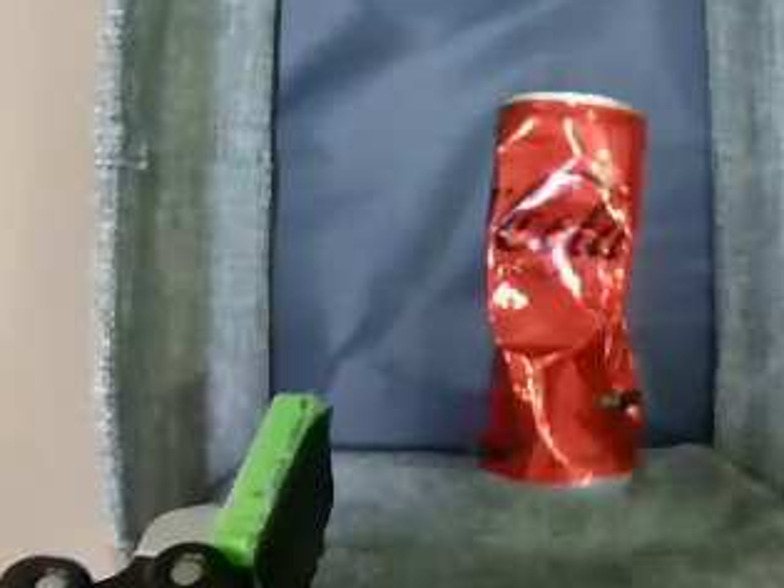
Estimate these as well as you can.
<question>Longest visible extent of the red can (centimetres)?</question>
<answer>11.9 centimetres</answer>
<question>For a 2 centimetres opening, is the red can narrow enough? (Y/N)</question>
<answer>N</answer>
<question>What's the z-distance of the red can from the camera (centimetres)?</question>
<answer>28.0 centimetres</answer>
